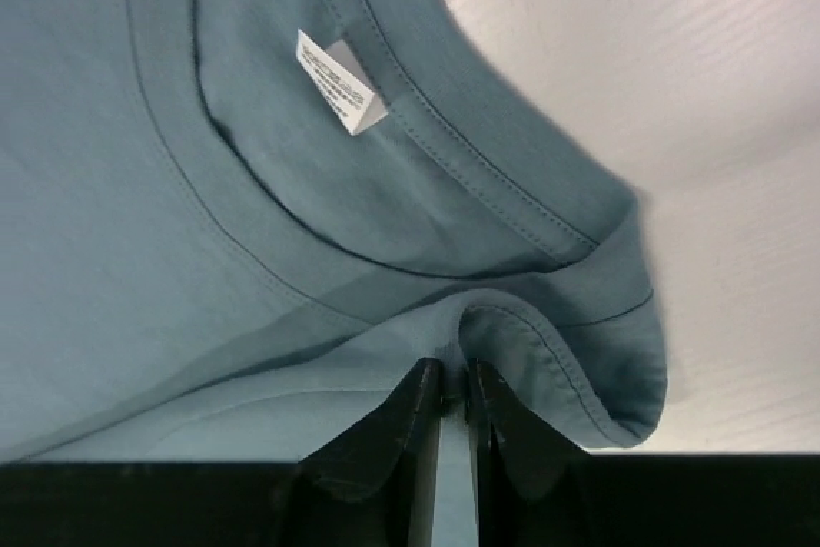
Prompt: What's your best estimate of how long the small white label at (332, 66) is (inches)? Just the number.
Response: 1.0

Prompt: For this image, determine the depth of the t-shirt at (231, 269). [inches] Just the number.
Response: 8.0

Prompt: Taking depth into account, what's the distance between the t-shirt at (231, 269) and the small white label at (332, 66) (inches)? Just the number.
Response: 3.3

